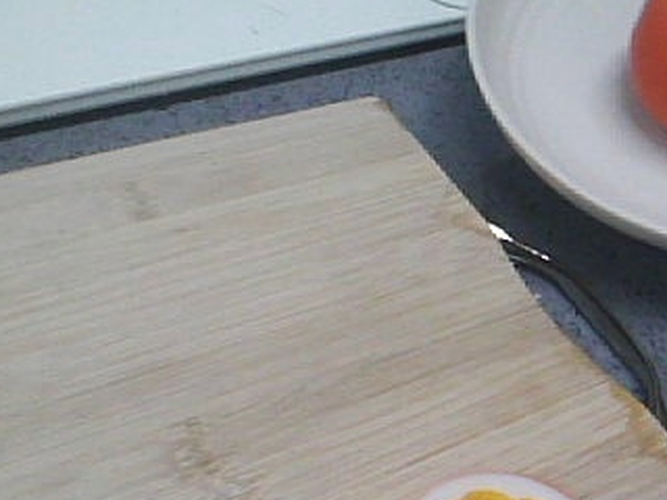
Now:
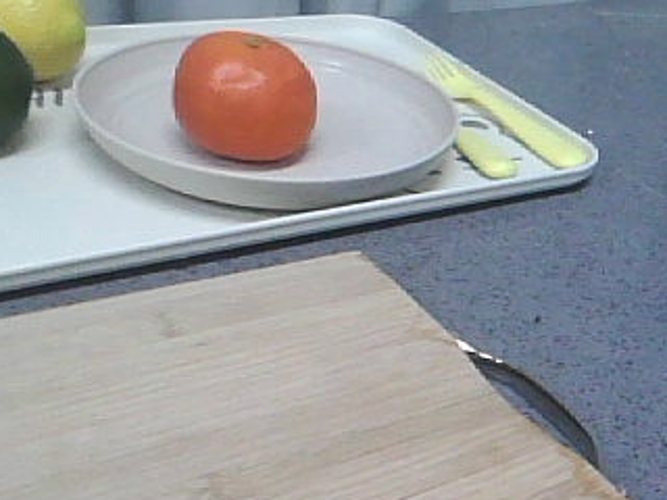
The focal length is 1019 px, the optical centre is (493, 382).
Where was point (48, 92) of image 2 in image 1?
out of view
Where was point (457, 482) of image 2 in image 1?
[487, 435]
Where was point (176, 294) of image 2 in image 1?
[149, 156]
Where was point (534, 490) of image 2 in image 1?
[579, 448]
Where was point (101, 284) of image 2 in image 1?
[60, 129]
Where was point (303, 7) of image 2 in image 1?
out of view
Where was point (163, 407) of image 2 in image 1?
[131, 322]
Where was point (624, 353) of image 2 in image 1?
out of view
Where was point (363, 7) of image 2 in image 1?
out of view
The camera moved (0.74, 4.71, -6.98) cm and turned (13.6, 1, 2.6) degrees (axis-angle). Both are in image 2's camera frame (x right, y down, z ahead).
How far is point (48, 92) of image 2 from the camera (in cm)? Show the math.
Match in image 1: out of view, so can't triangulate
Depth ≈ 57.5 cm
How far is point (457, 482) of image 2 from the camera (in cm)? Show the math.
Match in image 1: (487, 435)
Lens distortion: small
With the camera's turn undone = (487, 435) rotated by (-13.6, -1, -2.6) degrees = (477, 686)
Disparity in y = 686 - 482 = 204 px
Pixels from centre = 686 - 382 = 304 px
Depth = (focal length · move down - pixels from centre · move ahead) / disparity = (1019 · 4.71 - 304 · (-6.98)) / 204 = (4799.49 - (-2121.92)) / 204 = 6921.41 / 204 = 33.9 cm
